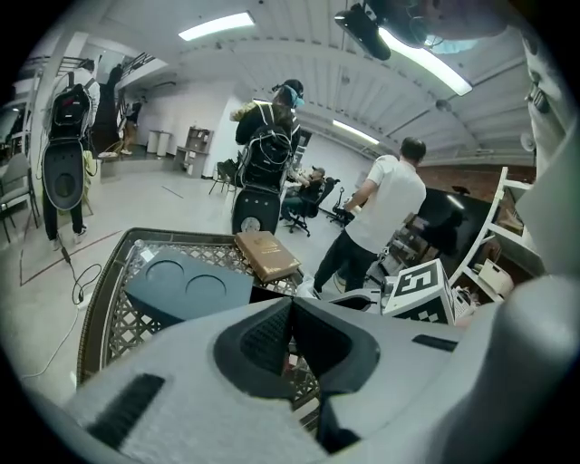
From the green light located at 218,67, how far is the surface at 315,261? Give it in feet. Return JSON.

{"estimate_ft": null}

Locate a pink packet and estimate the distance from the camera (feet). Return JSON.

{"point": null, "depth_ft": null}

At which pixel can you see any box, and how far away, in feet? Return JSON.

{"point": [185, 289], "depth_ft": 0.7}

